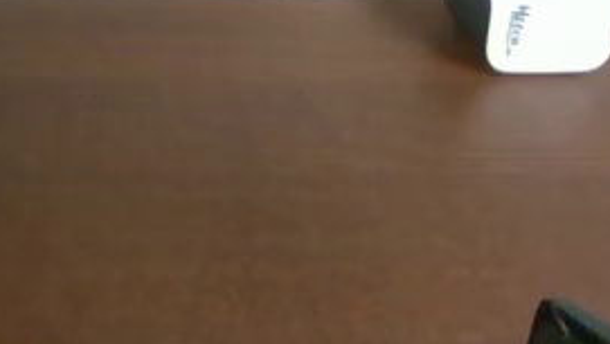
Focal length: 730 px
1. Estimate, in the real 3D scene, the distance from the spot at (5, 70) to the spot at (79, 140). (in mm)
103 mm.
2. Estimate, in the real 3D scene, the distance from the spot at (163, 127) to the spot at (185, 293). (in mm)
134 mm.
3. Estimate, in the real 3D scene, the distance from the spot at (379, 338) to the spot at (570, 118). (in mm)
234 mm.
